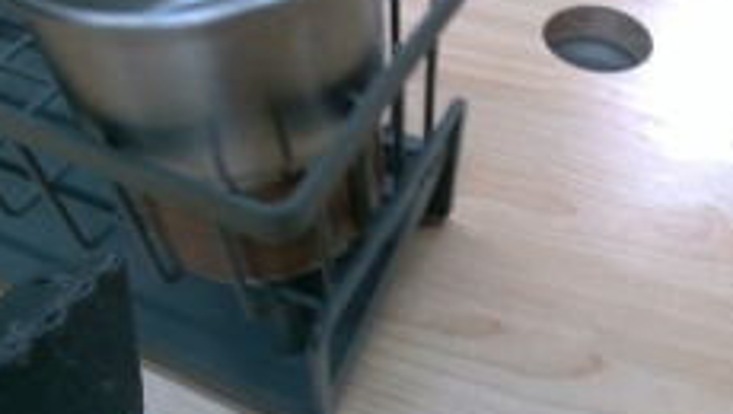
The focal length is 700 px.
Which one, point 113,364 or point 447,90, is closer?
point 113,364

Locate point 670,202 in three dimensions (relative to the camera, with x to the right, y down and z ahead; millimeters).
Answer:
(114, -2, 252)

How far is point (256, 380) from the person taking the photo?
0.197 m

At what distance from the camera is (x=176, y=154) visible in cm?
13.9

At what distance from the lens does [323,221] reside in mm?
148

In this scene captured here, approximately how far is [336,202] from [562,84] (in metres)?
0.172

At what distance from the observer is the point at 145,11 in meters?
0.177

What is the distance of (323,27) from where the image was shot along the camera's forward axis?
12.4 centimetres

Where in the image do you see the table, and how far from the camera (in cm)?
[597,36], 33.5 cm

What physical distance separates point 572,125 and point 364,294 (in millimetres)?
126

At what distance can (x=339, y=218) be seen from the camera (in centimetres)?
16.3

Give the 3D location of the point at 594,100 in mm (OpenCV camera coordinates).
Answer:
(96, -45, 288)

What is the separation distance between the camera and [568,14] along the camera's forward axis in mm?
332

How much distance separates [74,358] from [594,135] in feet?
0.782

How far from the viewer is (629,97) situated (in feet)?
0.944

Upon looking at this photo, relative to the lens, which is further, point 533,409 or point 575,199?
point 575,199

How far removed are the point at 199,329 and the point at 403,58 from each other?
10.6cm

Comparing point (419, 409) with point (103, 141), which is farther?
point (419, 409)
